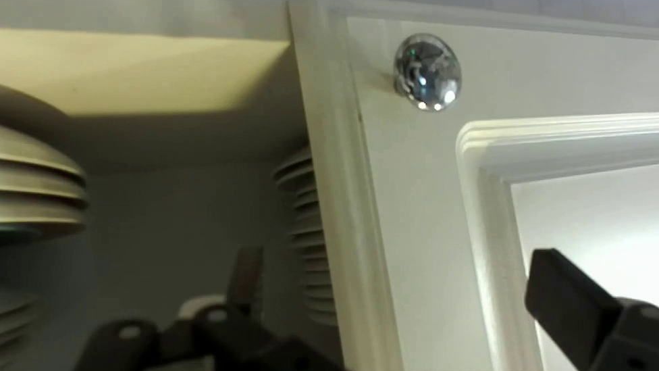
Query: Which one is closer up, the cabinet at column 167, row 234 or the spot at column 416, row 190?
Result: The spot at column 416, row 190.
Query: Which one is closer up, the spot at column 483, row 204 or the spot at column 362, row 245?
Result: The spot at column 362, row 245.
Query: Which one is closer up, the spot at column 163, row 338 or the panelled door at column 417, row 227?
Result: The spot at column 163, row 338.
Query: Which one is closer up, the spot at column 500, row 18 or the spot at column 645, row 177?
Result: The spot at column 500, row 18.
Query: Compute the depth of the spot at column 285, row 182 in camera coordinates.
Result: ~0.386 m.
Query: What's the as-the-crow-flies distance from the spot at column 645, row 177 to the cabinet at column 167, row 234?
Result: ~0.362 m.
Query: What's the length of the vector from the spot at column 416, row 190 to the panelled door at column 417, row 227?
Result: ~0.015 m.
